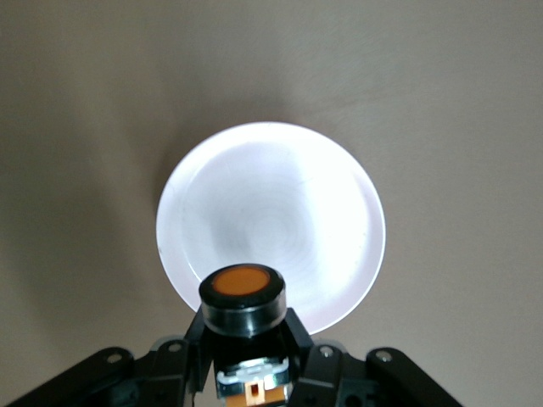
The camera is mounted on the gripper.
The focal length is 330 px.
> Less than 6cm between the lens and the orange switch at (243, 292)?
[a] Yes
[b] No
b
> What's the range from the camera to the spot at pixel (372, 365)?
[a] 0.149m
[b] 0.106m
b
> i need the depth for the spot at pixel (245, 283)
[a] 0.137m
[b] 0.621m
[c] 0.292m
a
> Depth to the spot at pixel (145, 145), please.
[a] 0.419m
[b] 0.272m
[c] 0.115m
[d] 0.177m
b
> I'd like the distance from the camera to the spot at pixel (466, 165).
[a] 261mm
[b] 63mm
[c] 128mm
a
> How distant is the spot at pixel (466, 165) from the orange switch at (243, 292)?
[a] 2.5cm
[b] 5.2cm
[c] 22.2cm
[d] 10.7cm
c
